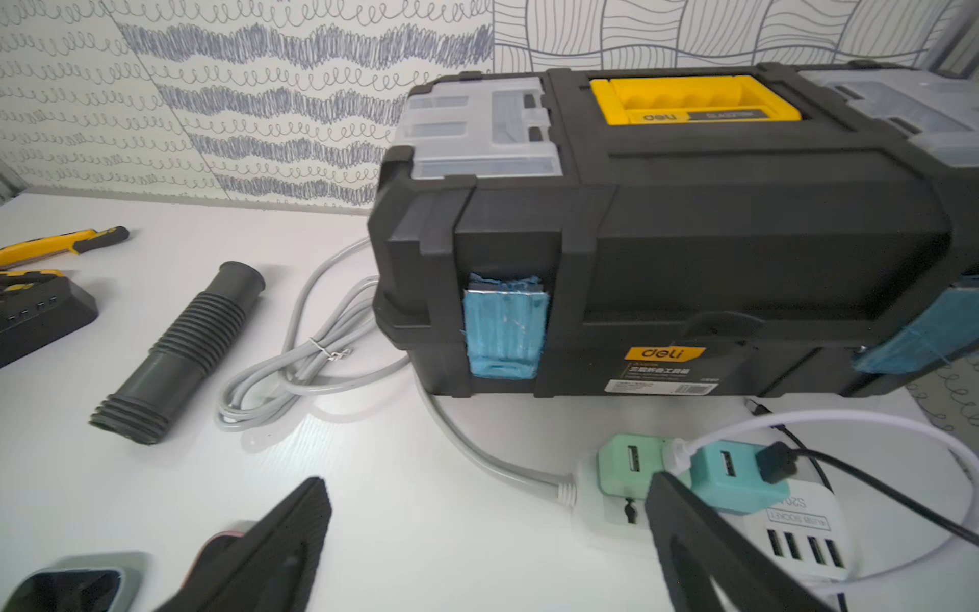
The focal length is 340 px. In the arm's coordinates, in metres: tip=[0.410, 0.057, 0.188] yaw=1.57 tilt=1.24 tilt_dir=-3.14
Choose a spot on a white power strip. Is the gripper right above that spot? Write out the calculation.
White power strip: pixel (784, 524)
Spot straight below the gripper: (491, 588)
Offset right in the picture ≈ 0.190 m
Offset up in the picture ≈ 0.028 m
Picture right, in the arm's axes = (cos(yaw), sin(yaw)) = (cos(1.57), sin(1.57)) = (0.001, 1.000)
Picture up, in the arm's axes = (-sin(yaw), cos(yaw)) = (-1.000, 0.001)
Move = offset right × picture right + offset up × picture up = 0.190 × (0.001, 1.000) + 0.028 × (-1.000, 0.001) = (-0.028, 0.190) m
New position = tip + move = (0.410, 0.057) + (-0.028, 0.190) = (0.382, 0.247) m
Length of the move = √((-0.028)² + 0.190²) = 0.192 m
Lined up (within 0.02 m)? 0.192 ≥ 0.02, so no
